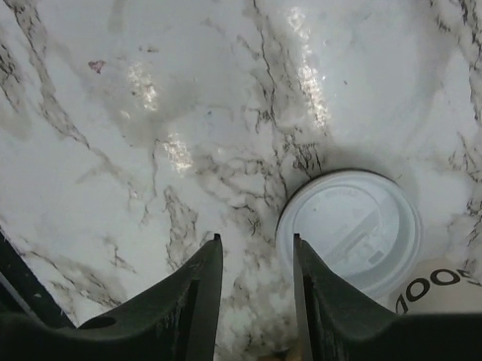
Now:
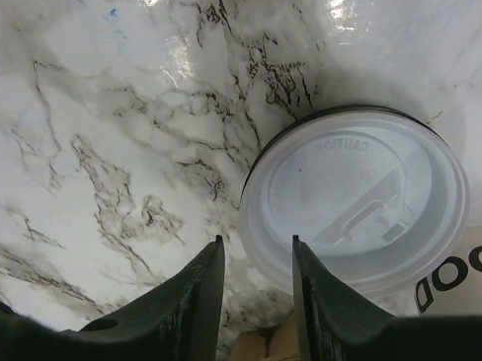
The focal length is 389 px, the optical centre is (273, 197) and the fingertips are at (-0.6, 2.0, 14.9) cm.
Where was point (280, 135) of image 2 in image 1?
[300, 188]
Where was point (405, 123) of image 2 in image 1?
[379, 179]
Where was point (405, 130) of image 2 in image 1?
[380, 183]
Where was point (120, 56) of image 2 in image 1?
[208, 137]
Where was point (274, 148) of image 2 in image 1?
[297, 196]
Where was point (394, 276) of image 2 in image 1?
[378, 289]
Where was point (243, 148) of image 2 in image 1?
[276, 197]
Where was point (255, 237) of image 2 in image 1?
[279, 265]
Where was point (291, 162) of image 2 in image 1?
[309, 204]
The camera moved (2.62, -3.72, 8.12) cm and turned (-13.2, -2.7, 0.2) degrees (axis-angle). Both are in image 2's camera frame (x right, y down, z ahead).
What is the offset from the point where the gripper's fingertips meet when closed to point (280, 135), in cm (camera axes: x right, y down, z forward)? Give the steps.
In image 1: (300, 188)
Lens distortion: small
With the camera's turn undone = (300, 188) rotated by (13.2, 2.7, -0.2) degrees = (320, 96)
Shift in x = 320 - 280 = 40 px
Pixels from centre = 320 - 273 = 47 px
Depth = (focal length · move right - pixels from centre · move ahead) / shift = (389 · 2.62 - 47 · 8.12) / 40 = (1019.18 - 381.64) / 40 = 637.54 / 40 = 15.9 cm
Right of the camera = (x - centre x) · depth / focal length = (280 - 273) · 15.9 / 389 = 0.3 cm
Down from the camera = (y - centre y) · depth / focal length = (135 - 197) · 15.9 / 389 = -2.5 cm
From the fingertips = (right, down, depth) - fingertips = (0.3, -2.5, 15.9) - (-0.6, 2.0, 14.9) = (0.9, -4.5, 1.0) cm
Would closing now pinch that exact spot? no
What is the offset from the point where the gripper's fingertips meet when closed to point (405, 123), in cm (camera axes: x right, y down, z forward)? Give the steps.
In image 1: (379, 179)
Lens distortion: small
With the camera's turn undone = (379, 179) rotated by (13.2, 2.7, -0.2) degrees = (403, 85)
Shift in y = 85 - 123 = -38 px
Pixels from centre = 85 - 197 = -112 px
Depth = (focal length · move down - pixels from centre · move ahead) / shift = (389 · (-3.72) - (-112) · 8.12) / (-38) = (-1447.08 - (-909.44)) / (-38) = -537.64 / (-38) = 14.1 cm
Right of the camera = (x - centre x) · depth / focal length = (405 - 273) · 14.1 / 389 = 4.8 cm
Down from the camera = (y - centre y) · depth / focal length = (123 - 197) · 14.1 / 389 = -2.7 cm
From the fingertips = (right, down, depth) - fingertips = (4.8, -2.7, 14.1) - (-0.6, 2.0, 14.9) = (5.4, -4.7, -0.8) cm
Would closing now pinch that exact spot? no
